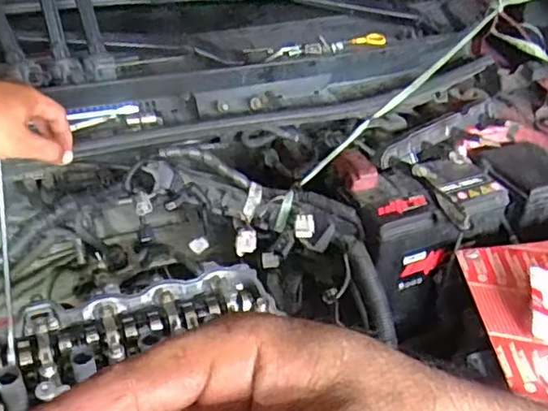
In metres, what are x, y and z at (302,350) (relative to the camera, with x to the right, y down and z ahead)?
(0.008, 0.043, 0.179)

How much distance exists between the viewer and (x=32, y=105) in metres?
0.62

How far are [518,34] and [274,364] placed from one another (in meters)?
1.13

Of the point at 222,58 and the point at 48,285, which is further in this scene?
the point at 48,285

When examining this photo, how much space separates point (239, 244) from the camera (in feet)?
2.81

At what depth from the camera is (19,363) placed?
724 millimetres

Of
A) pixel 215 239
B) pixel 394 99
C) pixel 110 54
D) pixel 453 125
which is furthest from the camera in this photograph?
pixel 215 239

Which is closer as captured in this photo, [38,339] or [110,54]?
[38,339]

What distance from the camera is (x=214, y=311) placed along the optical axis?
81.4cm

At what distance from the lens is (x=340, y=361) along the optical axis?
17.6 cm

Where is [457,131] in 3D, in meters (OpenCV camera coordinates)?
(0.318, -0.127, 1.041)

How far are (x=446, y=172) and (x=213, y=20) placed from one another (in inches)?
17.69

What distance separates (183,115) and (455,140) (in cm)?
48.3

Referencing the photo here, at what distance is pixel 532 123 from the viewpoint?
1104 millimetres

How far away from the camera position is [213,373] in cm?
17.6

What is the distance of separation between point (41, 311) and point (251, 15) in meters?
0.58

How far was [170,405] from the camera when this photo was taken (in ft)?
0.56

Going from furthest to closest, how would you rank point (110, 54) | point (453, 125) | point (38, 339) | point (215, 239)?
point (215, 239)
point (453, 125)
point (110, 54)
point (38, 339)

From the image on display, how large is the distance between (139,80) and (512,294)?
1.905 feet

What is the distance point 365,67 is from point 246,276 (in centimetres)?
40.3

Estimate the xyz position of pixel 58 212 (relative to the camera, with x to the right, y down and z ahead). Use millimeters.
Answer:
(-326, 10, 910)

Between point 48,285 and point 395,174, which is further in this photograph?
point 48,285

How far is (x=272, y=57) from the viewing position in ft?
3.11
